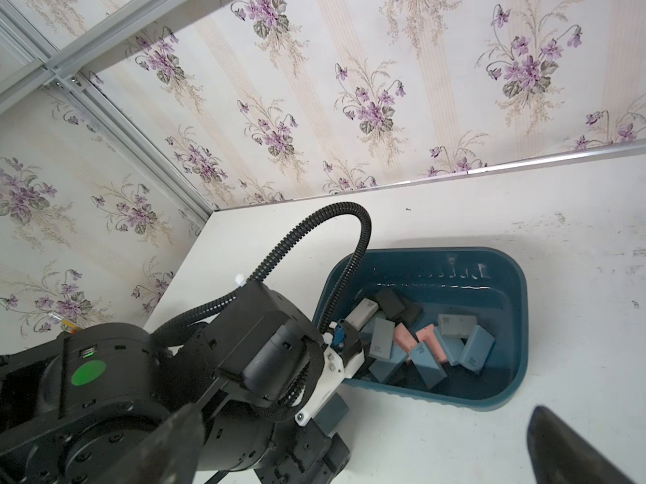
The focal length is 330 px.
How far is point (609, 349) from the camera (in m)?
0.326
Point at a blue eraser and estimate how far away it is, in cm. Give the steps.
Location: (476, 351)
Endpoints: (467, 368), (485, 330)
Span in pixels = √((485 - 467)² + (368 - 330)²) = 42 px
Real span ≈ 4.5 cm
Distance = focal length × real span / span in pixels = 330 × 4.5 / 42 = 35.4 cm
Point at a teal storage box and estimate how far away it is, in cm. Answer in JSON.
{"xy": [457, 280], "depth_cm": 42.0}
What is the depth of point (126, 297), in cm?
70.9
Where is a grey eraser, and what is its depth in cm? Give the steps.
Location: (382, 336)
Endpoints: (378, 358), (386, 320)
Span in pixels = √((386 - 378)² + (358 - 320)²) = 39 px
Real span ≈ 4.5 cm
Distance = focal length × real span / span in pixels = 330 × 4.5 / 39 = 38.1 cm
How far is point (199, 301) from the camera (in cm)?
64.0
